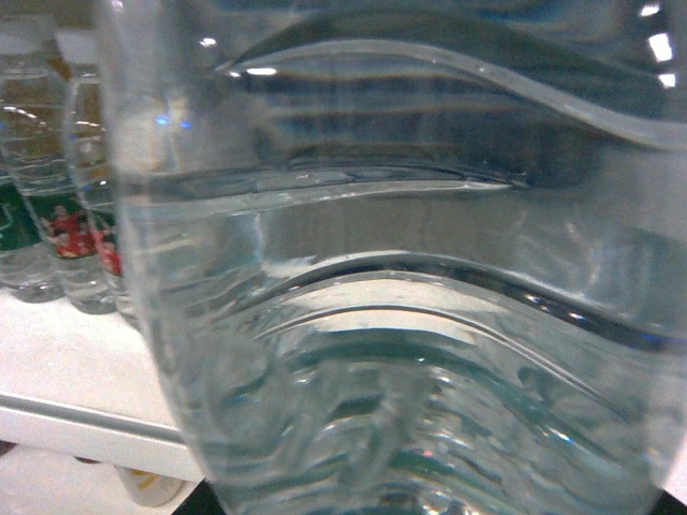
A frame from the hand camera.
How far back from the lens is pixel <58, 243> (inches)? around 13.2 in
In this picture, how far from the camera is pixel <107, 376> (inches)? around 13.0 in
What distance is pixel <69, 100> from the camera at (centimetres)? around 26.0 cm
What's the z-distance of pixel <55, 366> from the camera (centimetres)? around 33.7 cm
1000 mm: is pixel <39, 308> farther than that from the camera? no
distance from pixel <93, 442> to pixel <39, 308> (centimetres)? around 16.7 cm
